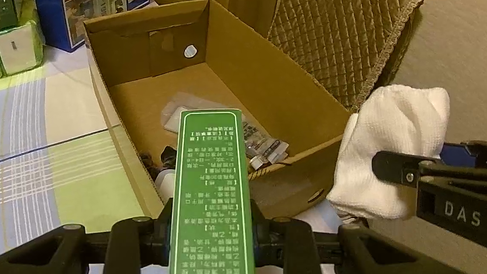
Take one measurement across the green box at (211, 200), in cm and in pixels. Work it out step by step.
True span ≈ 2.9 cm
Opposite edges: (173, 202), (249, 200)
Span in the image = √((249 − 173)² + (202 − 200)²) = 76 px
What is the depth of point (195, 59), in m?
0.56
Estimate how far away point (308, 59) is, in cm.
87.7
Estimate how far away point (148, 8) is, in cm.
44.9
